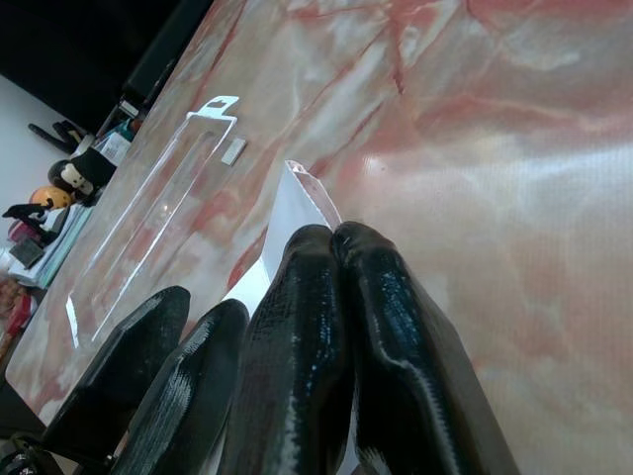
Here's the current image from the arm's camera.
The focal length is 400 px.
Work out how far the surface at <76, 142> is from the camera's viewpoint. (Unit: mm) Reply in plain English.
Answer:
The camera is separated from the surface at <76, 142> by 1365 mm.
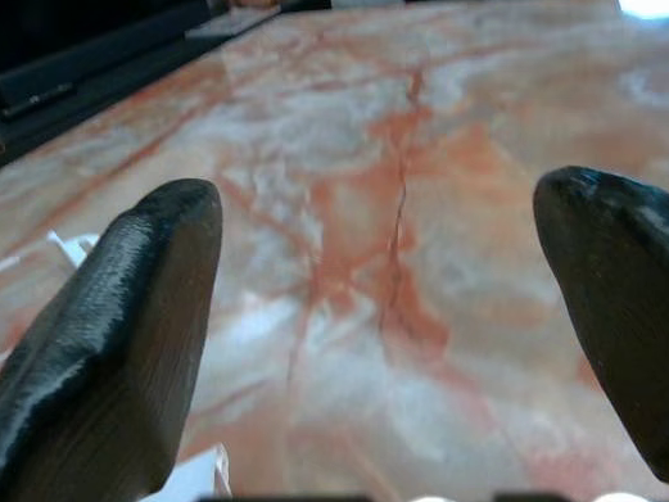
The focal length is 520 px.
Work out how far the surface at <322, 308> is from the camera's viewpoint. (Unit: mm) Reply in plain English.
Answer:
The camera is separated from the surface at <322, 308> by 259 mm.
